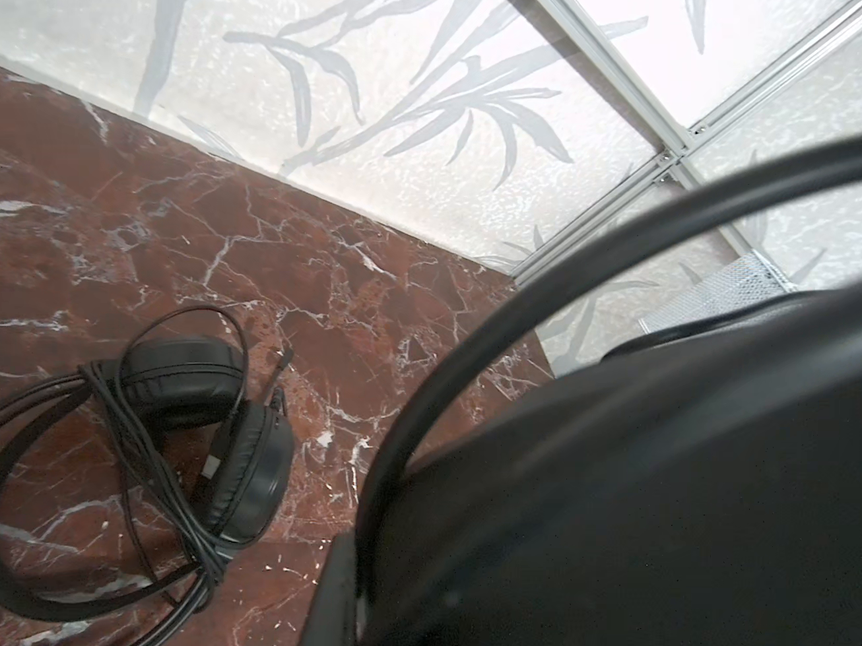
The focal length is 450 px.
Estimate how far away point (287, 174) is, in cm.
70.3
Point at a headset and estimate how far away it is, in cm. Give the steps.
Pixel: (173, 386)
Opposite edges: (35, 384), (181, 625)
Span in the image = sqrt((181 - 35)^2 + (625 - 384)^2) = 282 px
Actual span: about 18.7 cm
Depth = focal length * actual span / span in the image = 450 * 18.7 / 282 = 29.8 cm
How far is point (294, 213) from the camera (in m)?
0.646
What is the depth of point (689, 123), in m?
0.799
